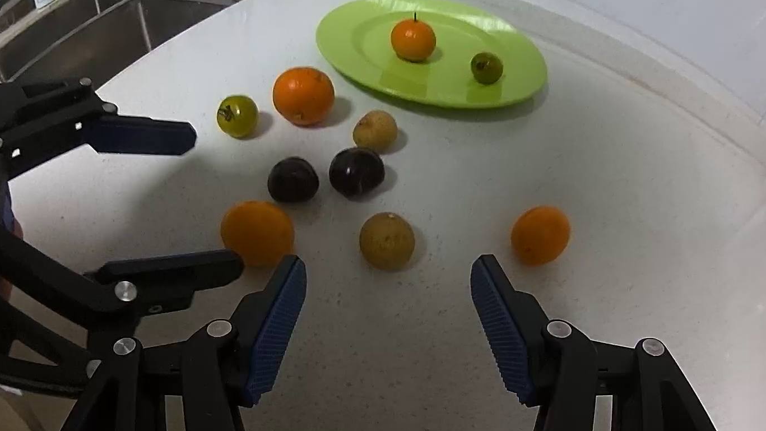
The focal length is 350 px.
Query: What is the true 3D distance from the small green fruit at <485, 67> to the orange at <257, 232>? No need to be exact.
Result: I get 22 centimeters.
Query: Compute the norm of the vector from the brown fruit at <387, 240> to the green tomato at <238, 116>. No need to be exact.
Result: That's roughly 13 centimeters.
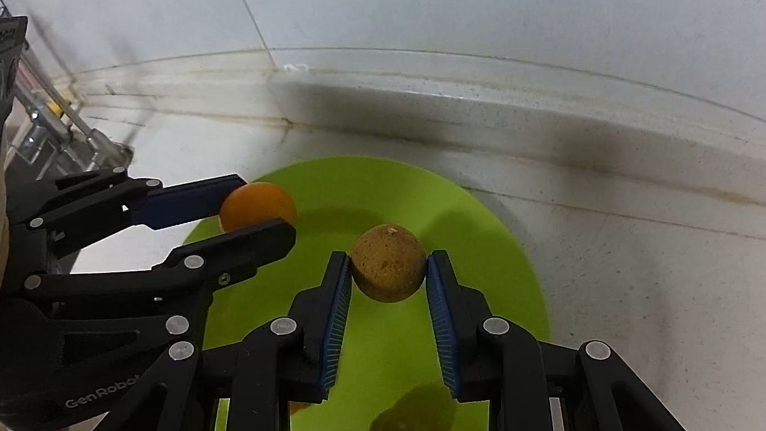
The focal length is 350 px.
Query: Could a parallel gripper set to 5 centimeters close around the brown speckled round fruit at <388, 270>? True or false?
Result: true
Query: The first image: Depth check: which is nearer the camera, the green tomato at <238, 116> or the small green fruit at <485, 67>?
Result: That would be the green tomato.
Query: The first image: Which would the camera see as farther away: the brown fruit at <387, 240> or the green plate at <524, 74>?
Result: the green plate
